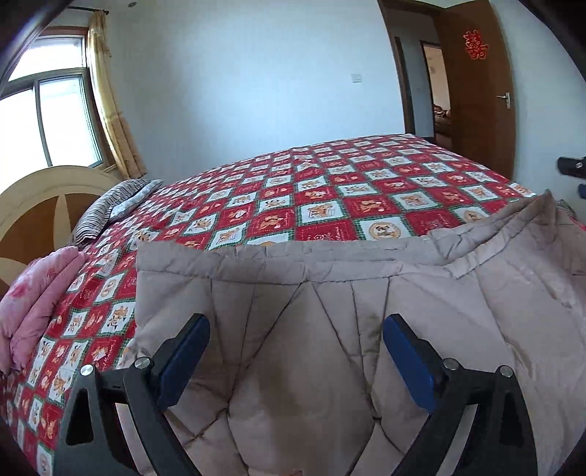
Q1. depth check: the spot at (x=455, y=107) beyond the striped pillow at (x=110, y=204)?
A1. yes

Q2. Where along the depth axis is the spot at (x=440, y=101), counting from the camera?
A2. 2.74m

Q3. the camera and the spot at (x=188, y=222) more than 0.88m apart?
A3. no

